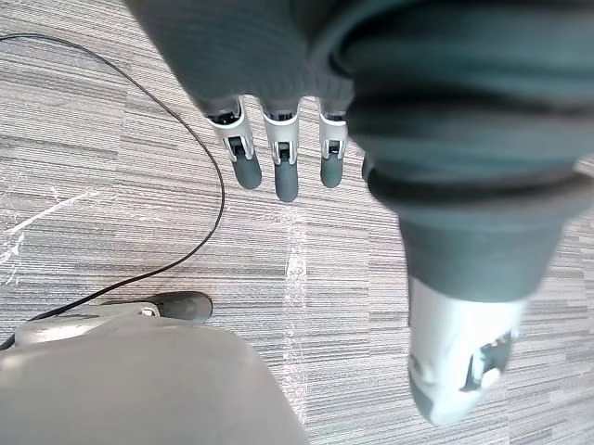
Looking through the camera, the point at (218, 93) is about 3 in away.
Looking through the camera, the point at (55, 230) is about 17 in away.
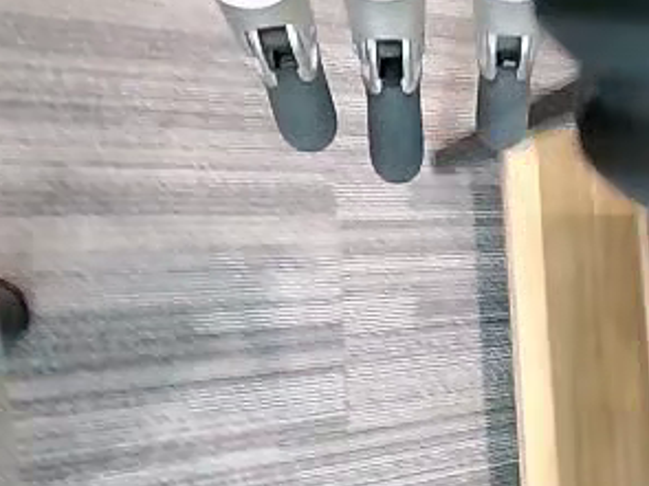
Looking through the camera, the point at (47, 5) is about 20 in away.
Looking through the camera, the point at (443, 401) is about 22 in away.
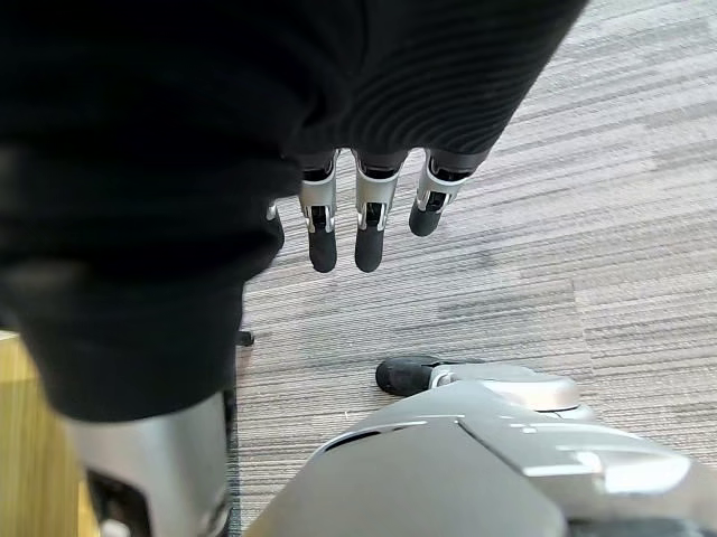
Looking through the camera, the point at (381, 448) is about 3 in away.
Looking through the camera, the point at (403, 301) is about 20 in away.
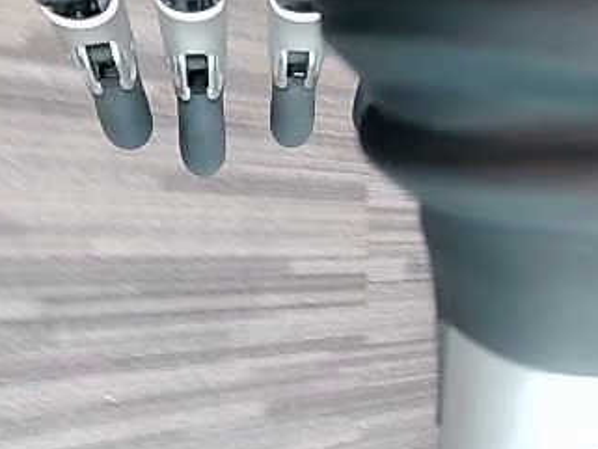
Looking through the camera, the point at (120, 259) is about 21 in away.
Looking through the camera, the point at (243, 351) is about 24 in away.
